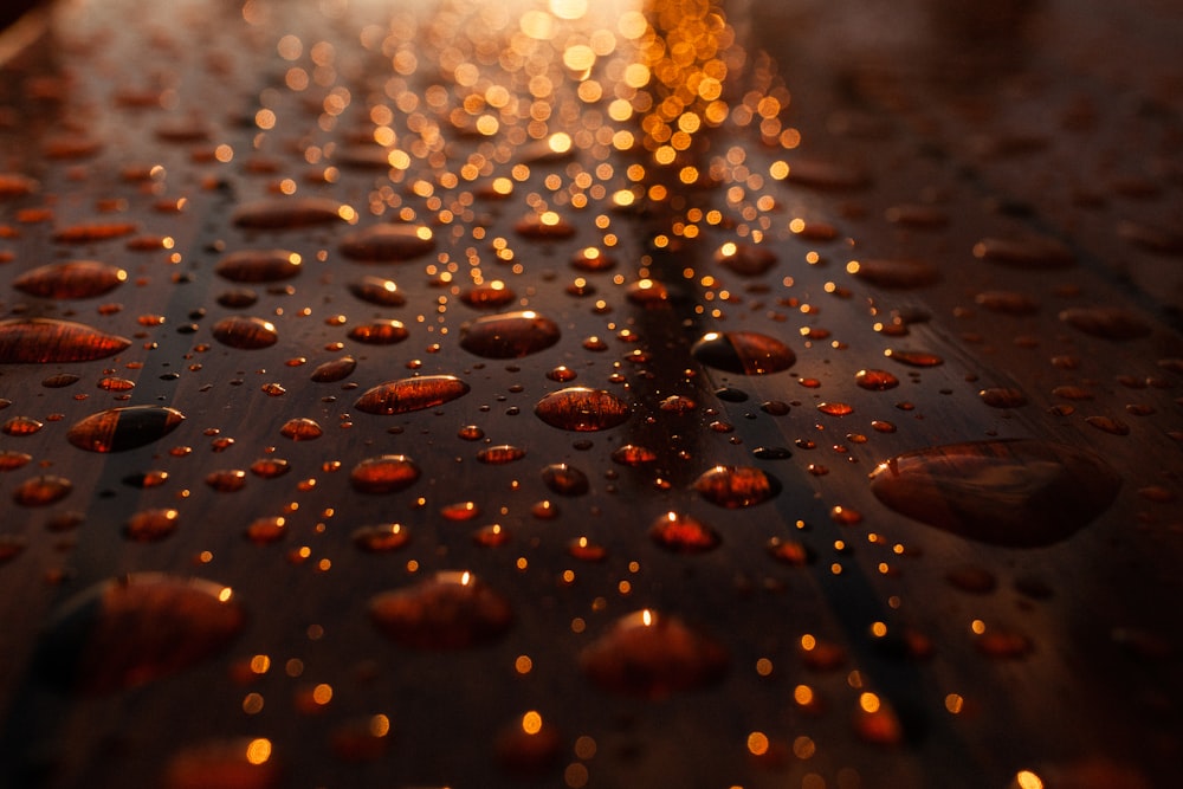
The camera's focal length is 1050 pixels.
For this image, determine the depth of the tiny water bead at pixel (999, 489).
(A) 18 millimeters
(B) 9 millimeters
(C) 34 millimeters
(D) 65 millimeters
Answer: (D) 65 millimeters
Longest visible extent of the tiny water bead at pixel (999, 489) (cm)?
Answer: 1.5 centimeters
